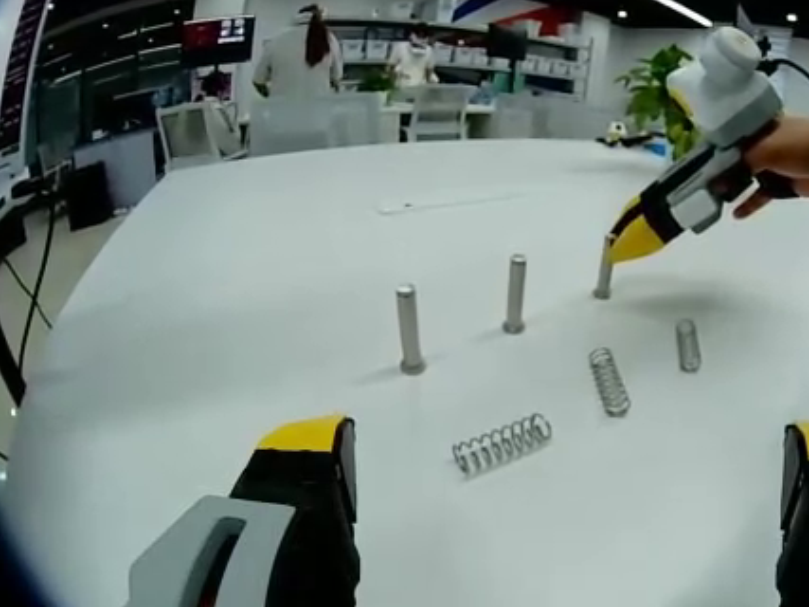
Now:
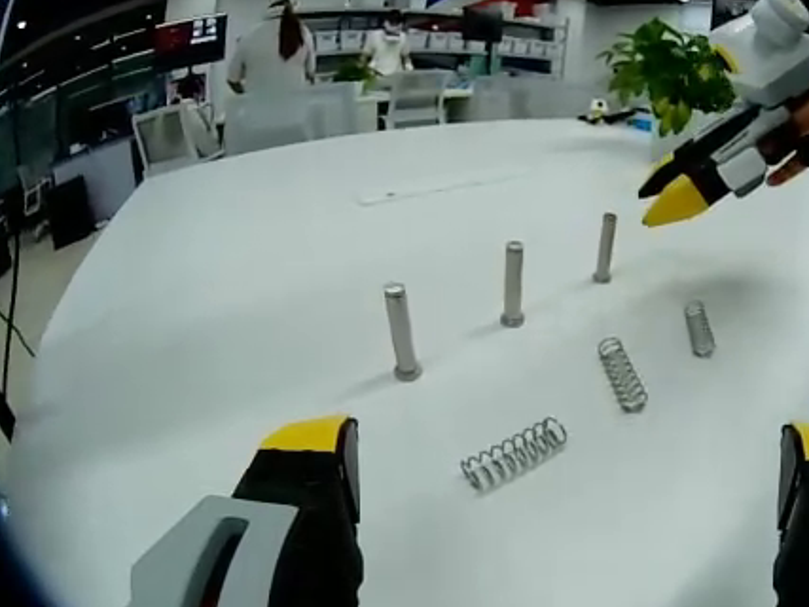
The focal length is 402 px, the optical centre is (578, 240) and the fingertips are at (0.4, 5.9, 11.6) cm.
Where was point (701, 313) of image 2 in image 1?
[692, 331]
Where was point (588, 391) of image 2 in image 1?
[576, 395]
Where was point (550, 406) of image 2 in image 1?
[538, 404]
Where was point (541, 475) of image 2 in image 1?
[528, 466]
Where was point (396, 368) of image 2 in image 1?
[402, 363]
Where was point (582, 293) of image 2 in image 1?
[581, 306]
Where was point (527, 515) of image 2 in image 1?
[510, 499]
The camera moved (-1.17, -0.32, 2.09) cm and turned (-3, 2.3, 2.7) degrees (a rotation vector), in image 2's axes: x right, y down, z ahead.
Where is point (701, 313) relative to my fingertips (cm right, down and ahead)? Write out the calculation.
Same point in image 1: (692, 331)
Lens distortion: small
Corrected for the turn = (692, 331) rotated by (3, -2.3, -2.7) degrees = (677, 303)
Parallax in x = 677 − 701 = -24 px
Pixels from centre = 677 − 578 = 99 px
Depth = (focal length × move right − pixels from centre × move ahead) ÷ parallax = (402 × (-1.17) − 99 × 2.09) ÷ (-24) = (-470.34 − 206.91) ÷ (-24) = -677.25 ÷ (-24) = 28.2 cm
Right of the camera ≈ 9.1 cm
Down from the camera ≈ 5.4 cm
From the fingertips = (right, down, depth) − fingertips = (9.1, 5.4, 28.2) − (0.4, 5.9, 11.6) = (8.7, -0.5, 16.6) cm
Between the fingers? no
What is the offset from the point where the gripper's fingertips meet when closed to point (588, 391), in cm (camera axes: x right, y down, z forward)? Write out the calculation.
Same point in image 1: (576, 395)
Lens distortion: small
Corrected for the turn = (576, 395) rotated by (3, -2.3, -2.7) degrees = (567, 372)
Parallax in x = 567 − 588 = -21 px
Pixels from centre = 567 − 578 = -11 px
Depth = (focal length × move right − pixels from centre × move ahead) ÷ parallax = (402 × (-1.17) − (-11) × 2.09) ÷ (-21) = (-470.34 − (-22.99)) ÷ (-21) = -447.35 ÷ (-21) = 21.3 cm
Right of the camera ≈ 0.6 cm
Down from the camera ≈ 8.4 cm
From the fingertips = (right, down, depth) − fingertips = (0.6, 8.4, 21.3) − (0.4, 5.9, 11.6) = (0.2, 2.5, 9.7) cm
Between the fingers? no
